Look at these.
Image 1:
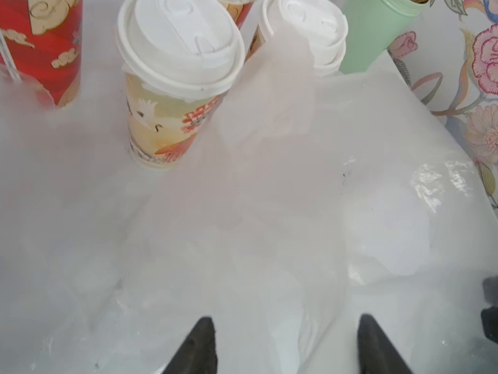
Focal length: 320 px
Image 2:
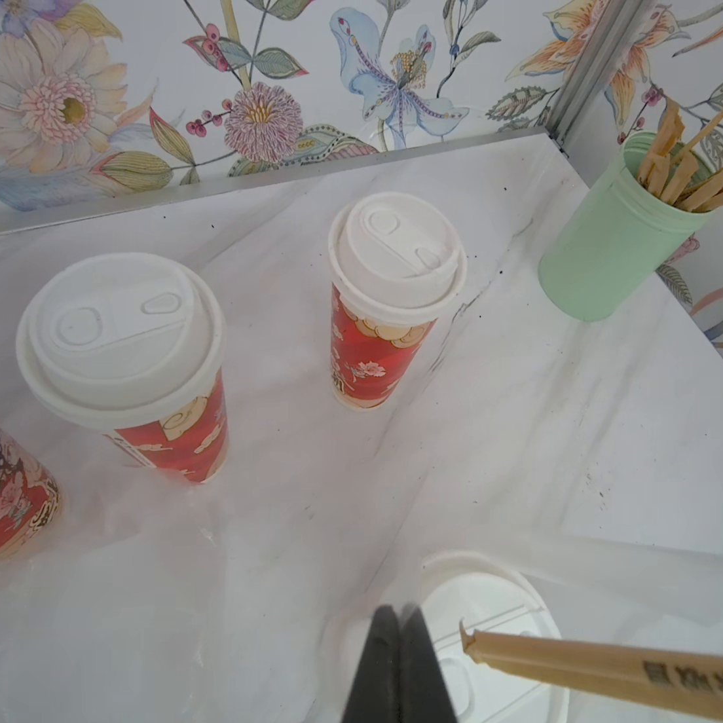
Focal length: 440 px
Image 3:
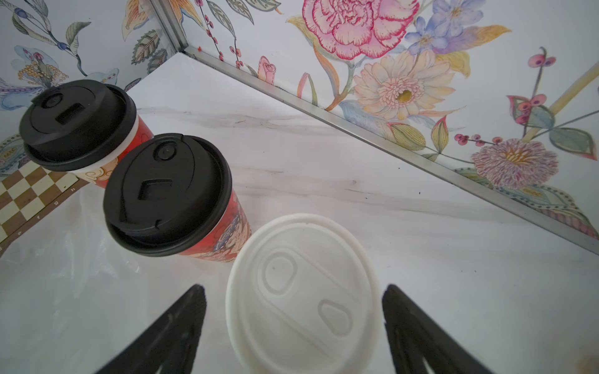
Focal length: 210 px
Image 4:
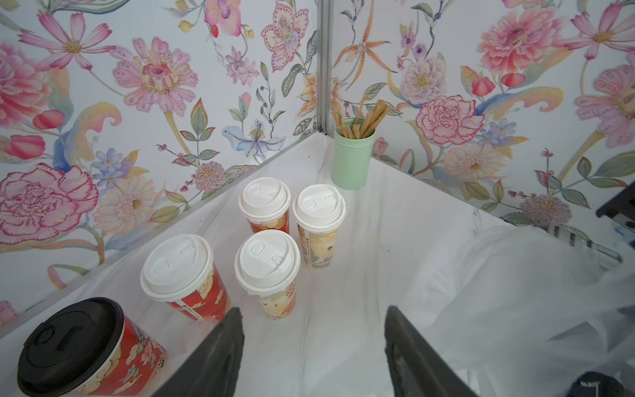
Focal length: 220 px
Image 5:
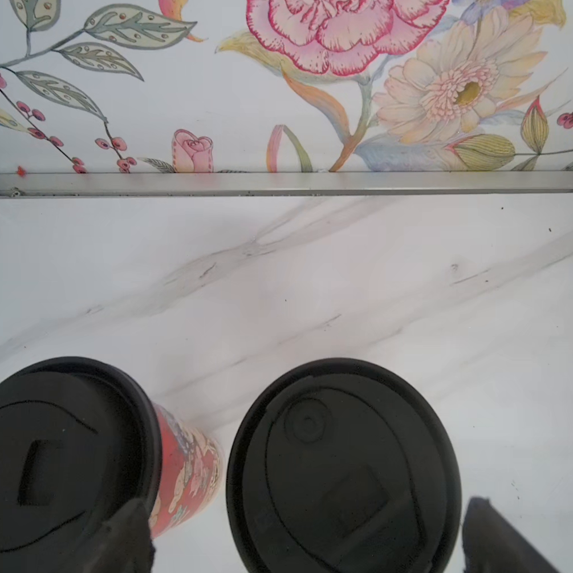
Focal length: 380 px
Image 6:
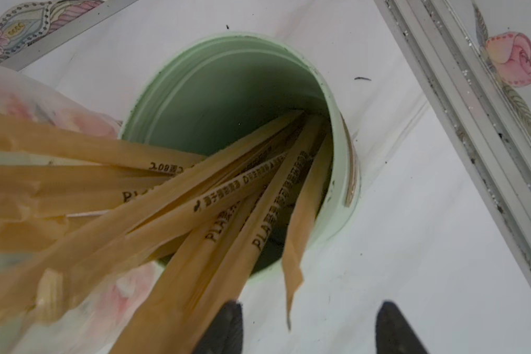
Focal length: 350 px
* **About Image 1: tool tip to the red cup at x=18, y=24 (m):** 0.26
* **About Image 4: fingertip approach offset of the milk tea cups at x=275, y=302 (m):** 0.16
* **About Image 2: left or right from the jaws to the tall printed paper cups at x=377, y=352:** left
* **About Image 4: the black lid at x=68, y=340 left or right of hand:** left
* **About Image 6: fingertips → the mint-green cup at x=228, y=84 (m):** 0.14
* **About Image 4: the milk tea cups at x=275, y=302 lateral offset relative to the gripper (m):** left 0.06
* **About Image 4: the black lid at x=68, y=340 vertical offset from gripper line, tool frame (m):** down 0.15
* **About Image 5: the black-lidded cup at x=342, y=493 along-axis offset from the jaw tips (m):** 0.03
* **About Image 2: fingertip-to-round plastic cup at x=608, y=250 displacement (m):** right 0.20, up 0.00 and forward 0.38
